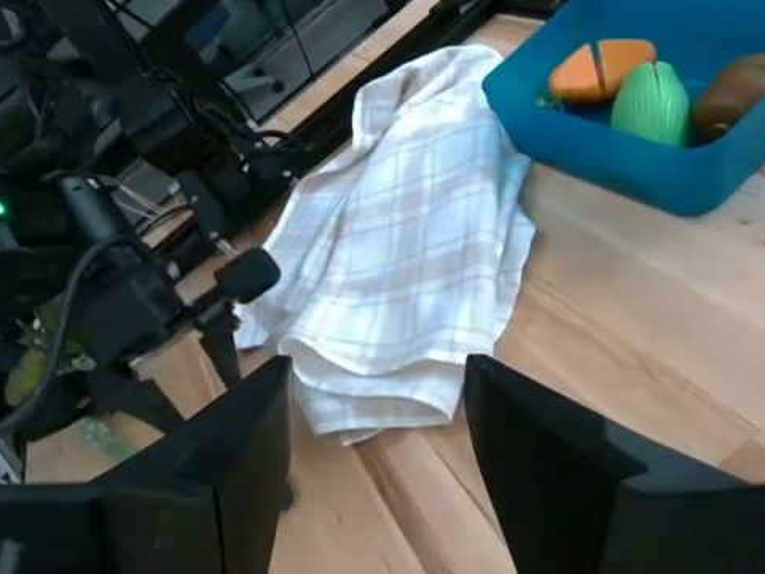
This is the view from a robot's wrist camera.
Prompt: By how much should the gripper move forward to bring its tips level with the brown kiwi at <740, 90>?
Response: 9.3 inches

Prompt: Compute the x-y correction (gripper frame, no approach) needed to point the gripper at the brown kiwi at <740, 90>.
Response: Right 9.1 inches, up 2.3 inches

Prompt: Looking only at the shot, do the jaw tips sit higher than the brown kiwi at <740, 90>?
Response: No

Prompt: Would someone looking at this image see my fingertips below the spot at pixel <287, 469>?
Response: No

